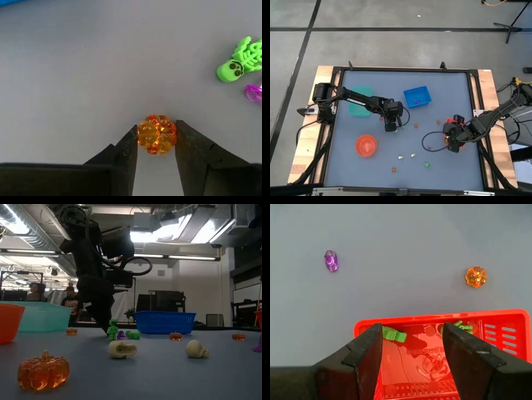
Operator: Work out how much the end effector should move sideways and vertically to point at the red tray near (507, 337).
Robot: right 99 mm; down 40 mm
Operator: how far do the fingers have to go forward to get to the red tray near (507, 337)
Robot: 56 mm
